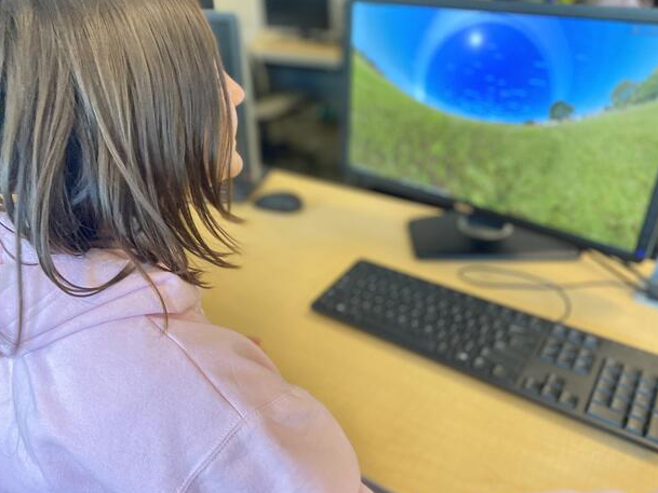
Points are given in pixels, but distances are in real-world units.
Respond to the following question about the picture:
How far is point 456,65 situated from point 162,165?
21.5 inches

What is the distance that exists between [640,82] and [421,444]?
1.75 feet

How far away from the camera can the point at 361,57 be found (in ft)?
3.11

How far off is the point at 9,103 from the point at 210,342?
252 millimetres

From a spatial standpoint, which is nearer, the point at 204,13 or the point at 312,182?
the point at 204,13

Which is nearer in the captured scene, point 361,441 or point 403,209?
point 361,441

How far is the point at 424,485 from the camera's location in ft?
1.92

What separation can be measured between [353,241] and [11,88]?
0.66 m

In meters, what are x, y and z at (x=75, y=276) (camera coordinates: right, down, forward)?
(-0.22, 0.03, 0.49)

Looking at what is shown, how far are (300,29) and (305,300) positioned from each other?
9.13 feet

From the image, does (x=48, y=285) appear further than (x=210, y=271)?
No

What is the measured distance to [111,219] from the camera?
1.59ft

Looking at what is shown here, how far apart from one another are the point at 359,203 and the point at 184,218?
65 cm

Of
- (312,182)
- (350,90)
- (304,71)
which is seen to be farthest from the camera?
(304,71)

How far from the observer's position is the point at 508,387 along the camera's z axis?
2.21 feet

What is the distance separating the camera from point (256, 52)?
3140 mm

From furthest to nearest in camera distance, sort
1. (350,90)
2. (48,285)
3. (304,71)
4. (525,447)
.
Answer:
(304,71) > (350,90) > (525,447) > (48,285)

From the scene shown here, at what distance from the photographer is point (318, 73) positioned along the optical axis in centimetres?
356

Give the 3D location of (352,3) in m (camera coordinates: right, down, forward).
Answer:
(0.04, -0.40, 0.92)

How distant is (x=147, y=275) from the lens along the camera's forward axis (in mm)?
491

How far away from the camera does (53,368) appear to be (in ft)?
1.53

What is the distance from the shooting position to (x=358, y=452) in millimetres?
621

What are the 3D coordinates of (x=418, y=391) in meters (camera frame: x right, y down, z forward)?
(0.11, 0.18, 0.69)
